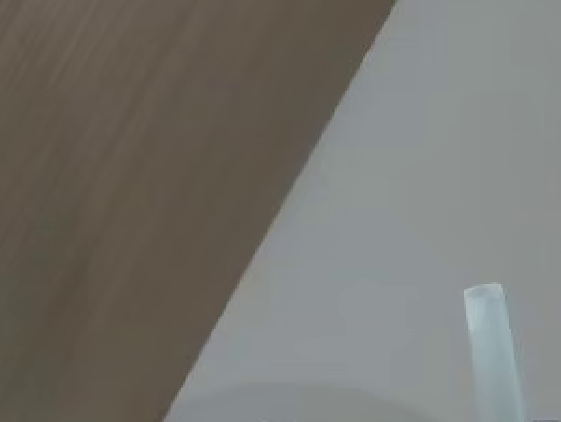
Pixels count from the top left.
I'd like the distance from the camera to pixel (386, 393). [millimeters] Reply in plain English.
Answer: Roughly 761 millimeters.
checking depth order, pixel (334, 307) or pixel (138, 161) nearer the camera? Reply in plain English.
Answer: Pixel (138, 161) is nearer.
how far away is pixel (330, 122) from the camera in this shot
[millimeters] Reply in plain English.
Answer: The depth is 836 millimeters.
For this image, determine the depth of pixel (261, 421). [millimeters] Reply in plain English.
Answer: About 798 millimeters.
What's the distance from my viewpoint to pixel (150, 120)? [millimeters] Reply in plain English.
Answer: The depth is 569 millimeters.
